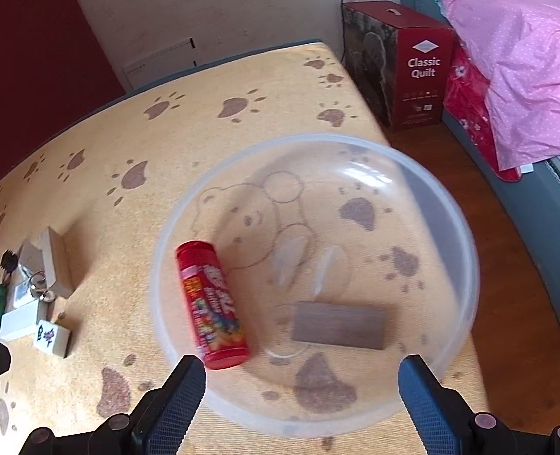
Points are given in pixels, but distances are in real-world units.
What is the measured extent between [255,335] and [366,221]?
12.3 centimetres

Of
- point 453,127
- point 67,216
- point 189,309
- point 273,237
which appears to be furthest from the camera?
point 453,127

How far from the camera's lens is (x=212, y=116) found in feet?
1.194

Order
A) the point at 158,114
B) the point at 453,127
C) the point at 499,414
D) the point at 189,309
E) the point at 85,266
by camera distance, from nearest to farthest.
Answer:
the point at 189,309 → the point at 85,266 → the point at 158,114 → the point at 499,414 → the point at 453,127

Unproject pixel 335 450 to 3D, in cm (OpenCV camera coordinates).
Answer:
(3.3, 13.7, 15.2)

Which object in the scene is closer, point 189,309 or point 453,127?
point 189,309

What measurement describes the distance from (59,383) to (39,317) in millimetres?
76

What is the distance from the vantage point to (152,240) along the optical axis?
0.272m

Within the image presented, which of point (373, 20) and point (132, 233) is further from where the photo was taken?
point (373, 20)

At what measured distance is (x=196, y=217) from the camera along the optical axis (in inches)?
10.85

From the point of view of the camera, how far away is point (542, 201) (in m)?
0.732

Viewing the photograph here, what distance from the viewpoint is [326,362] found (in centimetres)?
18.6

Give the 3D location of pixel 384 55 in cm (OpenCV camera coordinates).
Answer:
(41.0, -73.9, 109.3)

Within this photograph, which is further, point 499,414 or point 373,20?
point 373,20

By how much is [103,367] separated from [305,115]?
1.060 ft

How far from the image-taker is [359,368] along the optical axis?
0.588 feet

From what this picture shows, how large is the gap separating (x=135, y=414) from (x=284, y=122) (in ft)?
1.022

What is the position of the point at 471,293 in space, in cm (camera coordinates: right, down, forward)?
(11.8, 3.8, 16.1)

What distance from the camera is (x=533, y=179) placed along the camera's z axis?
757mm

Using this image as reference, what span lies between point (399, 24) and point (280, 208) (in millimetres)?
1146

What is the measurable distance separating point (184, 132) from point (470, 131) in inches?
46.45

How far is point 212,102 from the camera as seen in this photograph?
0.384 meters

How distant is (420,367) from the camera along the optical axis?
0.304ft
